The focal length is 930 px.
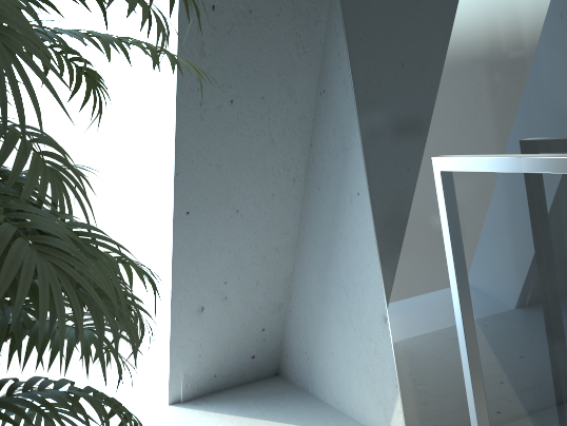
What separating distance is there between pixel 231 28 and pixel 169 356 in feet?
4.25

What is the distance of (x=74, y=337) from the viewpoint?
119cm

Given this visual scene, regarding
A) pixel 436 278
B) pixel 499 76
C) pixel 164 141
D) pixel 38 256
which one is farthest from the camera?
pixel 164 141

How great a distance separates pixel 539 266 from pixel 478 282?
25 centimetres

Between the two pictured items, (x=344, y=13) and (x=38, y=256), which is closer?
(x=38, y=256)

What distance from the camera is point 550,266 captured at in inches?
74.1

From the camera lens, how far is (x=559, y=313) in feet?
6.19

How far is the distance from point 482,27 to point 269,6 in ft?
2.47

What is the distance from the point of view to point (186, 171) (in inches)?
109

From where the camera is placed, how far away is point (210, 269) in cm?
309

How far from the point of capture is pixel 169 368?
3.33 meters

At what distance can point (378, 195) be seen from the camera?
2.53 m

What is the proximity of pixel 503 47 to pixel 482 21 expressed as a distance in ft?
0.29

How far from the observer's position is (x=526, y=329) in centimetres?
201

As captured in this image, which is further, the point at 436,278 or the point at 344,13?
the point at 344,13

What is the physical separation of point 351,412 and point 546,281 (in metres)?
1.25

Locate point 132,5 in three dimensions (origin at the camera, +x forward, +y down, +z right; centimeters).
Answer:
(123, -28, -20)

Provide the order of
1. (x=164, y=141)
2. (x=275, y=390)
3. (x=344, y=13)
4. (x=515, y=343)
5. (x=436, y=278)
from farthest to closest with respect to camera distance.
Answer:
(x=275, y=390), (x=164, y=141), (x=344, y=13), (x=436, y=278), (x=515, y=343)

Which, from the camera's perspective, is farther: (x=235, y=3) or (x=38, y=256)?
(x=235, y=3)

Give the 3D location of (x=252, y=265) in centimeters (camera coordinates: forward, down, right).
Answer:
(316, 17, -10)

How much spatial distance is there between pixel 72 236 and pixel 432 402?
160 centimetres

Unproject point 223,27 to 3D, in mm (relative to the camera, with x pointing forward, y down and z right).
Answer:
(2499, -498, -160)

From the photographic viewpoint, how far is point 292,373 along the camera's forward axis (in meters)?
3.46
